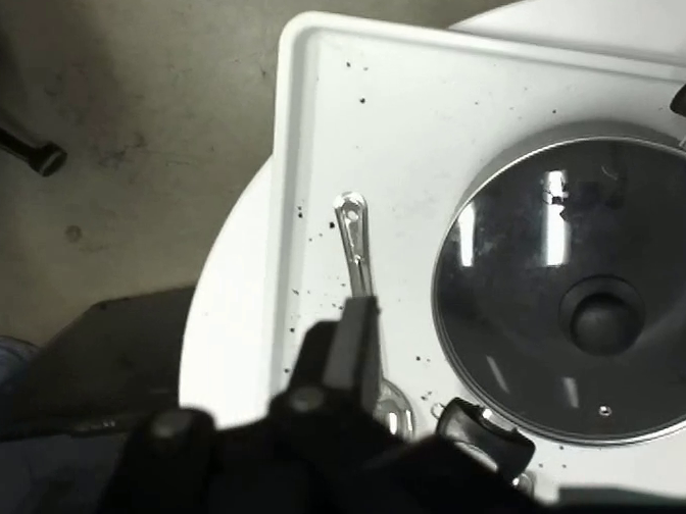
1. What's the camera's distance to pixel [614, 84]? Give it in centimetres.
Approx. 59.0 cm
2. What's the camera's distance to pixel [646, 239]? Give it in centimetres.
Approx. 51.5 cm
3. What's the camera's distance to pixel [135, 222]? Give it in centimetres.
Approx. 186.6 cm
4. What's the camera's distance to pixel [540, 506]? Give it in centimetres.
Approx. 8.6 cm
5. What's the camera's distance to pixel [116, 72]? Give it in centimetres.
Approx. 173.6 cm
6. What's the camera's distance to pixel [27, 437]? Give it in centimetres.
Approx. 130.0 cm
